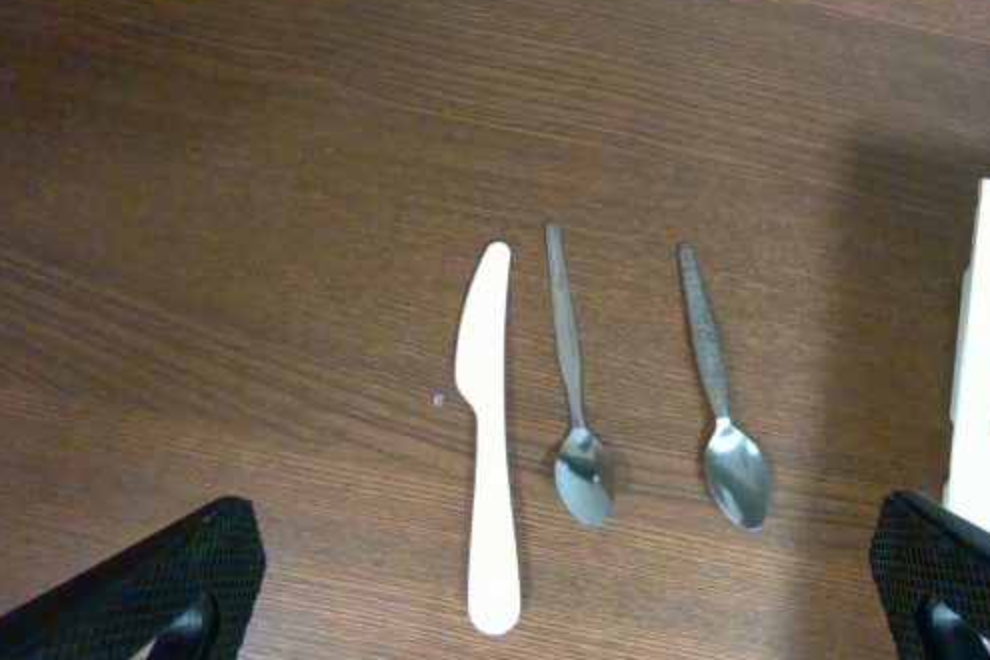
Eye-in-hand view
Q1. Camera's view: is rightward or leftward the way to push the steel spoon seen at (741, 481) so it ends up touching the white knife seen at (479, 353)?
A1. leftward

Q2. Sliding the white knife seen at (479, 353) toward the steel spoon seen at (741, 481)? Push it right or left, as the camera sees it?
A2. right

